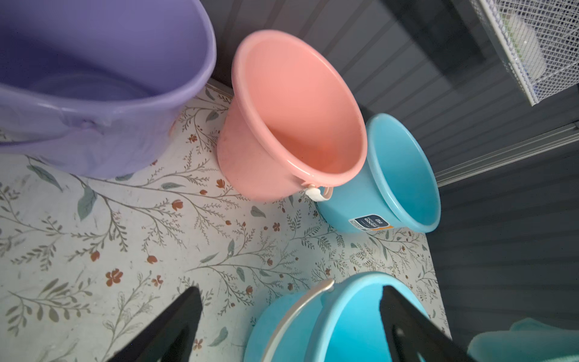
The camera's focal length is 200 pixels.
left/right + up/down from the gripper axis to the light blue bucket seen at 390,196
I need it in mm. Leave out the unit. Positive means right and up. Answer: (150, -67)
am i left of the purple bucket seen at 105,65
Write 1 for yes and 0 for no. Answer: 0
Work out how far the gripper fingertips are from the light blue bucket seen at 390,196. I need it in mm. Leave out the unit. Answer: 256
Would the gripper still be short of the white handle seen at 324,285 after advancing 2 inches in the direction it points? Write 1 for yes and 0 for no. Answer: 1
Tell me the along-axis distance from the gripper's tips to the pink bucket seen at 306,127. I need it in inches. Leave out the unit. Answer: 13.0
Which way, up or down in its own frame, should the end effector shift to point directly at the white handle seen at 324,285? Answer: down
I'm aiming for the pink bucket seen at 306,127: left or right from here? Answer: right
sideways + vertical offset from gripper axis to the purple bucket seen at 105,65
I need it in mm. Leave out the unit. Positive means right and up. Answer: (-259, 95)
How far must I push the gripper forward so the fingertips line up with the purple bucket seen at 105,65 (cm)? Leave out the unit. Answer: 26.2
